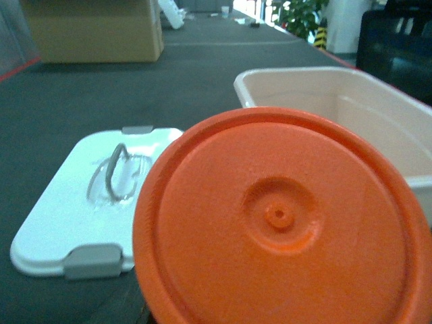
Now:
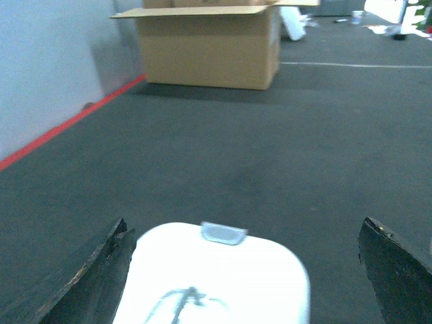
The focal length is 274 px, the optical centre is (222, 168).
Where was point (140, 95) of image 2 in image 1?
[39, 73]
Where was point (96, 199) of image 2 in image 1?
[28, 135]
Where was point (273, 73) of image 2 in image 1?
[159, 49]
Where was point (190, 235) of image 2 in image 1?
[114, 133]
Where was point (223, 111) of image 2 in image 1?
[121, 76]
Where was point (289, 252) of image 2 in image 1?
[181, 130]
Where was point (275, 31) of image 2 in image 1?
[156, 14]
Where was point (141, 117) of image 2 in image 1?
[47, 87]
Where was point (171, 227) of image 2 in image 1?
[100, 132]
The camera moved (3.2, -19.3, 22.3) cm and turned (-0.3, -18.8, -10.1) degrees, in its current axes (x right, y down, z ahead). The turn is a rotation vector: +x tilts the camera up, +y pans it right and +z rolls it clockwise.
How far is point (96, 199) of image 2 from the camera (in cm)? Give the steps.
Same point in image 1: (28, 135)
Lens distortion: small
Corrected for the turn = (28, 135) rotated by (0.3, 18.8, 10.1) degrees = (148, 117)
Disparity in y = 117 - 199 = -82 px
Pixels from centre = 117 - 168 = -51 px
Depth = (focal length * move down - pixels from centre * move ahead) / disparity = (274 * (-19.3) - (-51) * 22.3) / (-82) = (-5288.2 - (-1137.3)) / (-82) = -4150.9 / (-82) = 50.6 cm
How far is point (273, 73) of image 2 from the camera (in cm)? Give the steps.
Same point in image 1: (159, 49)
Lens distortion: small
Corrected for the turn = (159, 49) rotated by (0.3, 18.8, 10.1) degrees = (271, 47)
Disparity in y = 47 - 73 = -26 px
Pixels from centre = 47 - 168 = -121 px
Depth = (focal length * move down - pixels from centre * move ahead) / disparity = (274 * (-19.3) - (-121) * 22.3) / (-26) = (-5288.2 - (-2698.3)) / (-26) = -2589.9 / (-26) = 99.6 cm
